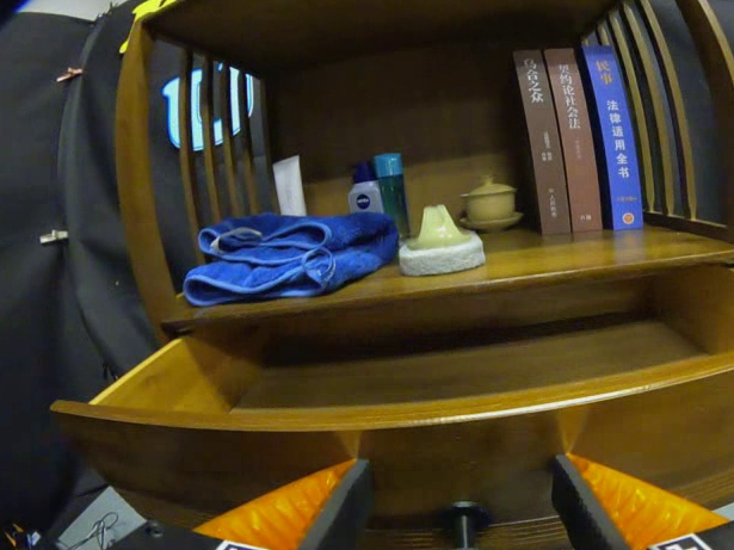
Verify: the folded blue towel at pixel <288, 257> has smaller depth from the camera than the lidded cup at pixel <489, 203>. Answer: Yep.
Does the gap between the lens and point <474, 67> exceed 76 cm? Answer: Nope.
